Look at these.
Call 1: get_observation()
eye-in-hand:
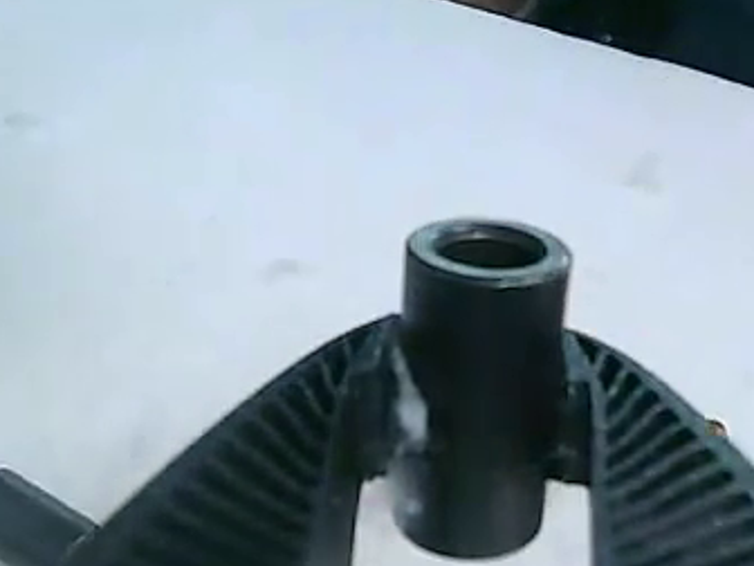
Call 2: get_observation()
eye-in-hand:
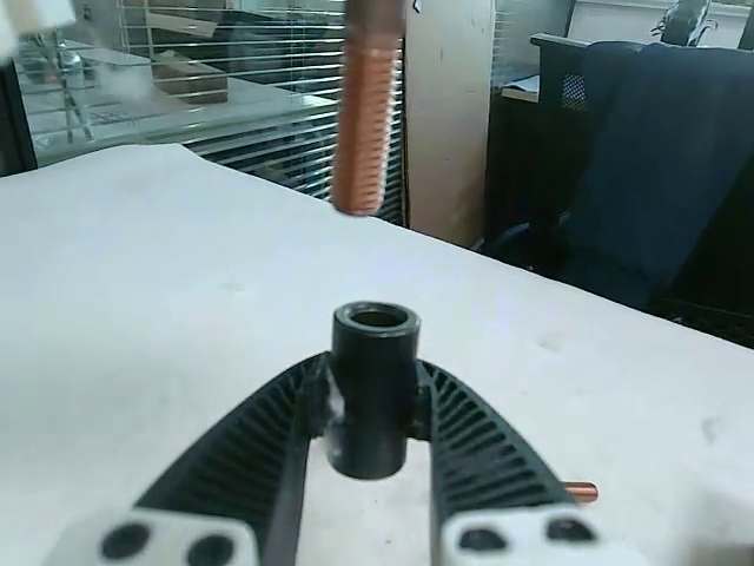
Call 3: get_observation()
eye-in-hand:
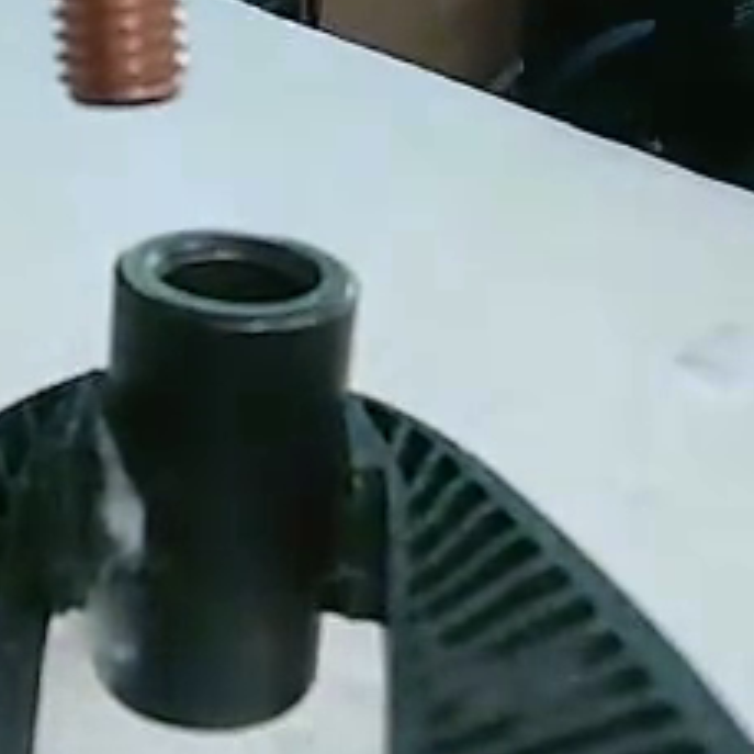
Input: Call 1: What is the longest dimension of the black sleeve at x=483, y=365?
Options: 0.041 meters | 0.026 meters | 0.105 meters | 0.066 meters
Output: 0.041 meters
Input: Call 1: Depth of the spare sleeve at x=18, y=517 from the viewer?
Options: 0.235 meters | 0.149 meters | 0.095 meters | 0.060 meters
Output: 0.235 meters
